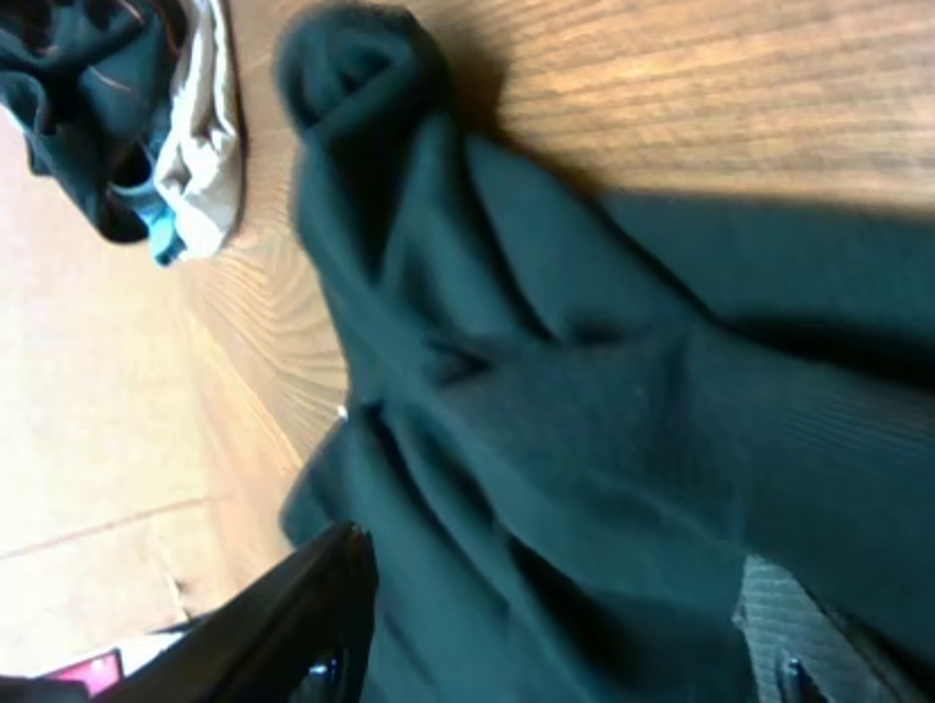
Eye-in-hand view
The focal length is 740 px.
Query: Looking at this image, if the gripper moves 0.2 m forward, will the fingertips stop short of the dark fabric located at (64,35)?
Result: yep
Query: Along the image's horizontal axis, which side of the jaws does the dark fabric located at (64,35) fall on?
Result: left
